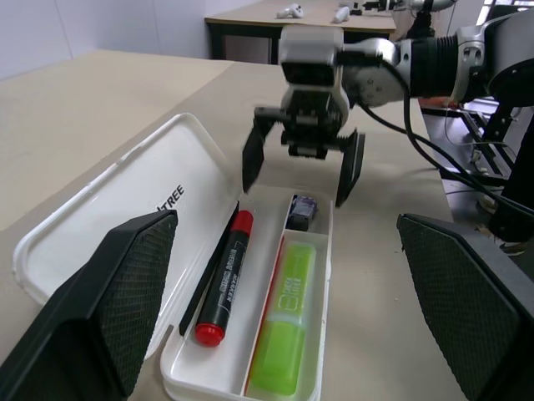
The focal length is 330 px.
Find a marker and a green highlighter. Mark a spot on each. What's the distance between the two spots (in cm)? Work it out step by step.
Marker: pixel (210, 329), depth: about 20.2 cm
Green highlighter: pixel (275, 369), depth: about 18.4 cm
Offset in the image plane: about 4.3 cm
Depth offset = 20.2 - 18.4 = 1.8 cm
Total distance = sqrt(offset in the image plane^2 + depth offset^2) = sqrt(4.3^2 + 1.8^2) = 4.7 cm
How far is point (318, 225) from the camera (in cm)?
29.3
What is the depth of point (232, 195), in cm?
30.8
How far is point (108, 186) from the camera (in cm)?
20.2
